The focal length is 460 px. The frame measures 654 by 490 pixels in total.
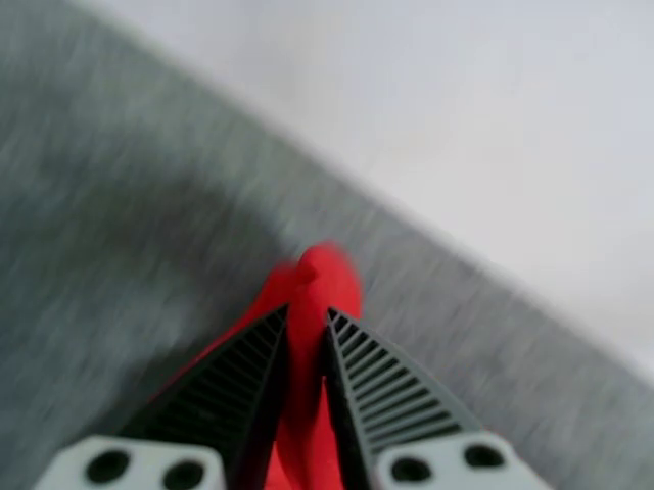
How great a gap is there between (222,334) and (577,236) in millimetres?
196

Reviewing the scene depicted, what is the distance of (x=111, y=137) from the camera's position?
8.63 inches

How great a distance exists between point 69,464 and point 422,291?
0.19 meters

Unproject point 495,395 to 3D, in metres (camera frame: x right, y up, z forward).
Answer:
(0.087, -0.077, 0.231)

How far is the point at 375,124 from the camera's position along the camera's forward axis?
0.843 ft

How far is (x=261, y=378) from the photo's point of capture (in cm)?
10.1

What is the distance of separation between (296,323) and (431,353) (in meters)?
0.13

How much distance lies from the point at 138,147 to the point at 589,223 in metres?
0.23

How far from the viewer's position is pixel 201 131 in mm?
236

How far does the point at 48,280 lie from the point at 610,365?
290 millimetres

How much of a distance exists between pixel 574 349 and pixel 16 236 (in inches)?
11.04

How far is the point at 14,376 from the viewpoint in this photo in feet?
0.57

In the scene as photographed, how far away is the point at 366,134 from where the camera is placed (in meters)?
0.26

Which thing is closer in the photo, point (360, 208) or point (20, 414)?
point (20, 414)

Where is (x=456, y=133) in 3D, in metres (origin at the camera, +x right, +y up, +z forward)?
(0.072, 0.057, 0.244)

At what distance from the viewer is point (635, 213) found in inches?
9.18

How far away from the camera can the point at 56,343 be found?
0.18 meters

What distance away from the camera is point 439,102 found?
0.784ft

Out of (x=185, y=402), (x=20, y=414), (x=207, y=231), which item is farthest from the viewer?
(x=207, y=231)

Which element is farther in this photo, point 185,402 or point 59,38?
point 59,38

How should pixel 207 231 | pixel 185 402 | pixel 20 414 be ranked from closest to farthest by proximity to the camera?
1. pixel 185 402
2. pixel 20 414
3. pixel 207 231

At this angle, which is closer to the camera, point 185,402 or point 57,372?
point 185,402

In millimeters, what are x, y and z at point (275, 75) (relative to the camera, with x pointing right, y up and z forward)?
(-24, 92, 259)
